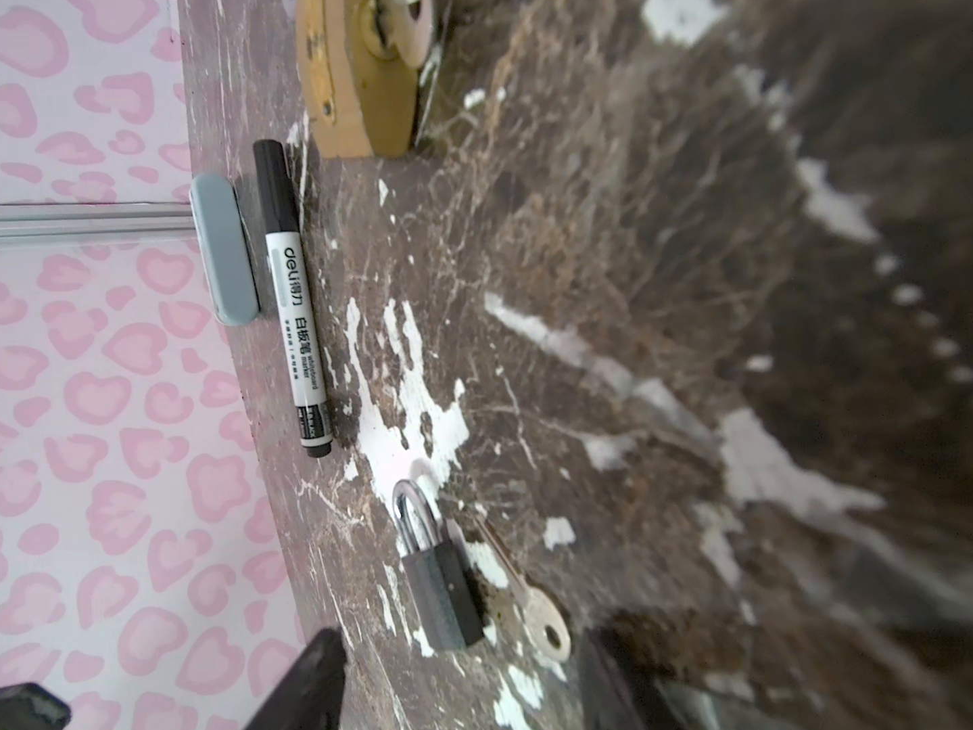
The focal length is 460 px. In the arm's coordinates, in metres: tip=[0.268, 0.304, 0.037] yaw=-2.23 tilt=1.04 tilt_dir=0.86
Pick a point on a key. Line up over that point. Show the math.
Key: pixel (540, 614)
Spot straight below the gripper: (550, 598)
Offset right in the image ≈ -0.003 m
Offset up in the image ≈ -0.007 m
Image right, in the arm's axes = (cos(yaw), sin(yaw)) = (cos(-2.23), sin(-2.23)) = (-0.612, -0.790)
Image up, in the arm's axes = (-sin(yaw), cos(yaw)) = (0.790, -0.612)
Move = offset right × image right + offset up × image up = -0.003 × (-0.612, -0.790) + (-0.007) × (0.790, -0.612) = (-0.004, 0.007) m
Target = tip + move = (0.268, 0.304) + (-0.004, 0.007) = (0.264, 0.311) m
Length of the move = √((-0.004)² + 0.007²) = 0.008 m
Lined up before the move (within 0.02 m)? 0.008 < 0.02, so yes
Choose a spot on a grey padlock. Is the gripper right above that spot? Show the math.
Grey padlock: pixel (432, 563)
Spot straight below the gripper: (550, 598)
Offset right in the image ≈ -0.038 m
Offset up in the image ≈ -0.014 m (measured parallel to the ground, though from here the point appears above the landing spot)
Image right, in the arm's axes = (cos(yaw), sin(yaw)) = (cos(-2.23), sin(-2.23)) = (-0.612, -0.790)
Image up, in the arm's axes = (-sin(yaw), cos(yaw)) = (0.790, -0.612)
Move = offset right × image right + offset up × image up = -0.038 × (-0.612, -0.790) + (-0.014) × (0.790, -0.612) = (0.012, 0.039) m
Target = tip + move = (0.268, 0.304) + (0.012, 0.039) = (0.280, 0.343) m
Length of the move = √(0.012² + 0.039²) = 0.041 m
Lined up (within 0.02 m)? 0.041 ≥ 0.02, so no
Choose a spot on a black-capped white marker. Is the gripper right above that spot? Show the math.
Black-capped white marker: pixel (270, 157)
Spot straight below the gripper: (550, 598)
Offset right in the image ≈ -0.185 m
Offset up in the image ≈ 0.092 m
Image right, in the arm's axes = (cos(yaw), sin(yaw)) = (cos(-2.23), sin(-2.23)) = (-0.612, -0.790)
Image up, in the arm's axes = (-sin(yaw), cos(yaw)) = (0.790, -0.612)
Move = offset right × image right + offset up × image up = -0.185 × (-0.612, -0.790) + 0.092 × (0.790, -0.612) = (0.186, 0.090) m
Target = tip + move = (0.268, 0.304) + (0.186, 0.090) = (0.454, 0.394) m
Length of the move = √(0.186² + 0.090²) = 0.207 m
Lined up (within 0.02 m)? 0.207 ≥ 0.02, so no
